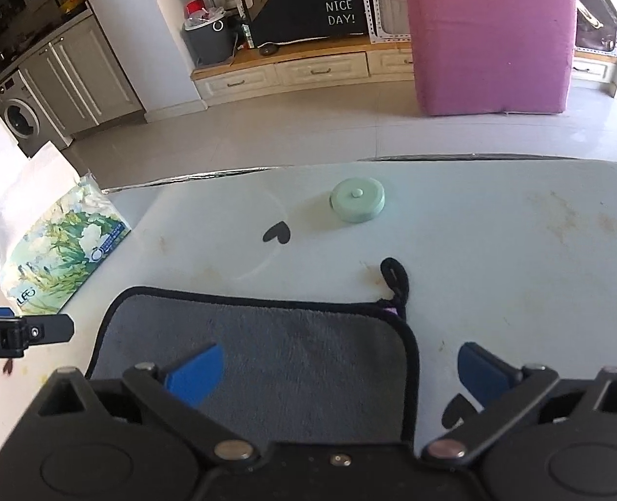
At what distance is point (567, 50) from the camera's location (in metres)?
1.09

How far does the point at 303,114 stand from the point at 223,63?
590 millimetres

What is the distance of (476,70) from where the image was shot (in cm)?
127.7

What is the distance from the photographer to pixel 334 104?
169.5 centimetres

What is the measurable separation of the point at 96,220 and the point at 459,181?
1.256ft

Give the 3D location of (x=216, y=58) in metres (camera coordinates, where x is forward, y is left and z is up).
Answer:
(1.768, 0.533, 1.060)

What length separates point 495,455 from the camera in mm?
48

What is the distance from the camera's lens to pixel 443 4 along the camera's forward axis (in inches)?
42.97

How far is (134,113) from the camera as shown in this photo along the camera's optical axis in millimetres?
2125

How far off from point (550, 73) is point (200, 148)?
1720 millimetres

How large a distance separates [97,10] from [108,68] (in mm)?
421

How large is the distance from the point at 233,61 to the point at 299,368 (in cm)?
191.5

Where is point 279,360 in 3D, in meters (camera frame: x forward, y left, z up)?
(0.258, 0.023, -0.081)

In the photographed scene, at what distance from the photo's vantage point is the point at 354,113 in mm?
1617

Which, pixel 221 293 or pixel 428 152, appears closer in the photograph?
pixel 221 293

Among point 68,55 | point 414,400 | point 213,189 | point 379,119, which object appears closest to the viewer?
point 414,400

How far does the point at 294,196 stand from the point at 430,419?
24.1 cm

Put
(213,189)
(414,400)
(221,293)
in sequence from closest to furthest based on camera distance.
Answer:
(414,400), (221,293), (213,189)

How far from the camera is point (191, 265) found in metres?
0.34

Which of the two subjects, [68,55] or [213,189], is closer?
[213,189]

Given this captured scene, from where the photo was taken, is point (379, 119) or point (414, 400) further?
point (379, 119)

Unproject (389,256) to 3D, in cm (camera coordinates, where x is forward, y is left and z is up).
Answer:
(29.6, -6.7, -0.5)

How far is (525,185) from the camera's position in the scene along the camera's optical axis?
0.993 feet
